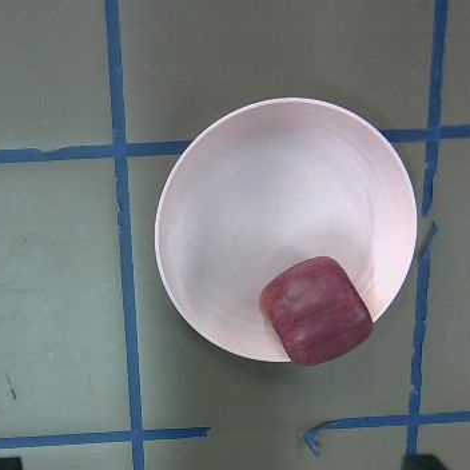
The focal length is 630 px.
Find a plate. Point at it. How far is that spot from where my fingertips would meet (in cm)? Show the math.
Where the fingertips would meet: pixel (210, 469), depth ≈ 15.9 cm
Plate: pixel (290, 180), depth ≈ 47.8 cm
Ahead = object depth − fingertip depth = 47.8 − 15.9 = 31.9 cm
Right of the fingertips ≈ 8.4 cm
Down from the fingertips ≈ -14.4 cm
Straight-line distance = √(ahead² + right² + down²) = √(31.9² + 8.4² + (-14.4)²) = 36.0 cm
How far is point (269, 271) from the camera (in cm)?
49.6
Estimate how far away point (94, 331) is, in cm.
51.0
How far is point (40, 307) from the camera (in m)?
0.503
